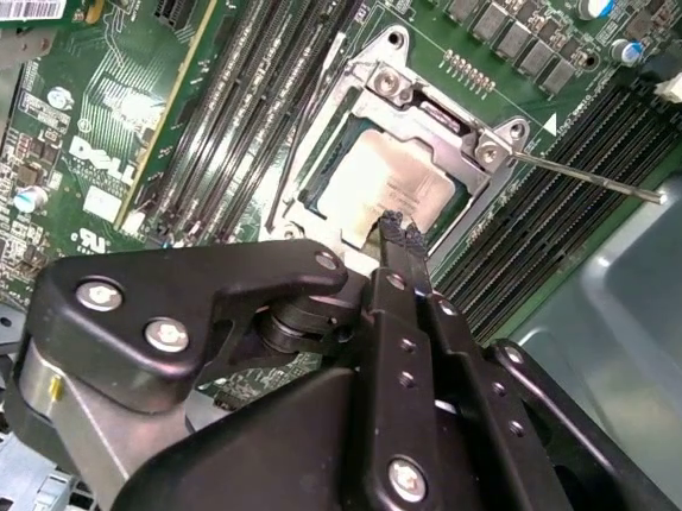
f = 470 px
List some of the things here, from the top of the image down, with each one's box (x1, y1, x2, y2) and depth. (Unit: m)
- cylindrical capacitor: [611, 39, 644, 67], 0.156 m
- cylindrical capacitor: [13, 185, 48, 214], 0.184 m

